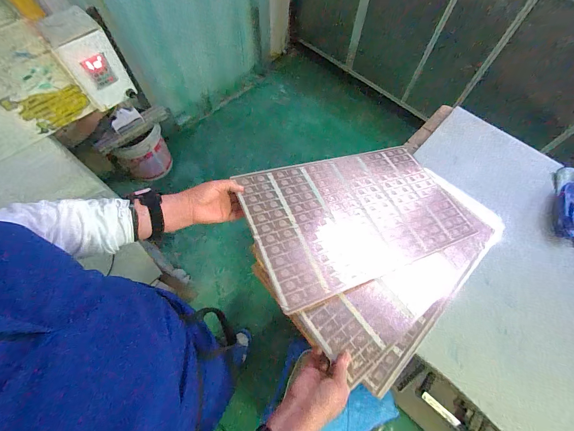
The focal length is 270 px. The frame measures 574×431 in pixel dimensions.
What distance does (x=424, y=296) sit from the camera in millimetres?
557

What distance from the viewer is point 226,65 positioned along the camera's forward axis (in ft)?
5.92

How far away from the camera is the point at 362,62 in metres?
1.79

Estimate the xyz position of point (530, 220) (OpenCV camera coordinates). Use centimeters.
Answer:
(63.9, 1.4, 70.3)

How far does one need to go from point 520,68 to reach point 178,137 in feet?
6.56

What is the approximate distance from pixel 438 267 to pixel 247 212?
1.432ft

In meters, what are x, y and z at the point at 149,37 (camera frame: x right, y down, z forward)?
(-0.739, -0.958, 1.445)

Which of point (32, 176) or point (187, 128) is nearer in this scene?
point (32, 176)

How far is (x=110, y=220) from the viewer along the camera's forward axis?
419 mm

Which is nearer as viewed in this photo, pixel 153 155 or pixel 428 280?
pixel 428 280

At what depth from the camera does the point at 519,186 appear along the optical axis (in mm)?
743

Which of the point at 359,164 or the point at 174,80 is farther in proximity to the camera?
the point at 174,80

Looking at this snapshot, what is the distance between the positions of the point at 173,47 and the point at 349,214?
1549 millimetres

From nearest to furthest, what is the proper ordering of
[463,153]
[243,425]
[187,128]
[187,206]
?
[243,425], [187,206], [463,153], [187,128]

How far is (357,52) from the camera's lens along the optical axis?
1775 mm

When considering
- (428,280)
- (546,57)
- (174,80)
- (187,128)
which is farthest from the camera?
(187,128)

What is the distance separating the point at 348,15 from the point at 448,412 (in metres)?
2.15

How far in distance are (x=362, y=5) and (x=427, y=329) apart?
189.3 centimetres

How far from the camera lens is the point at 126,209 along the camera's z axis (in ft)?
1.44

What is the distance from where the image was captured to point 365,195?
0.64 metres

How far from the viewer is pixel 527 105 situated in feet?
4.53

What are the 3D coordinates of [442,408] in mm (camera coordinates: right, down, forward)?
(666, 825, 1148)

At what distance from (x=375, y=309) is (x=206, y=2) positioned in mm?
1756
